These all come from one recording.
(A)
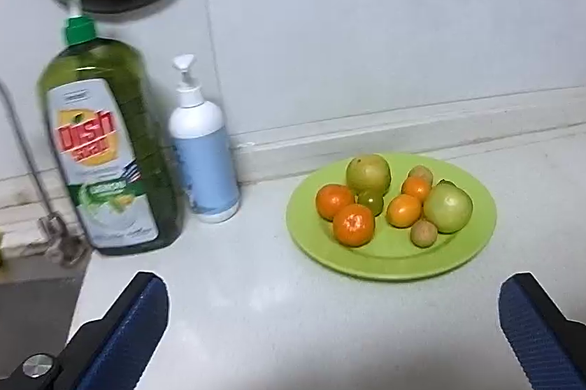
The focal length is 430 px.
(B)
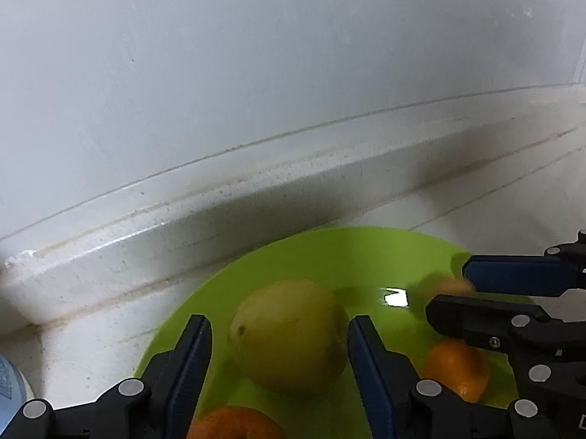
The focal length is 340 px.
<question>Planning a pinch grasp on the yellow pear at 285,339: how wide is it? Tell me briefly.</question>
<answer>Maybe 4 centimeters.</answer>
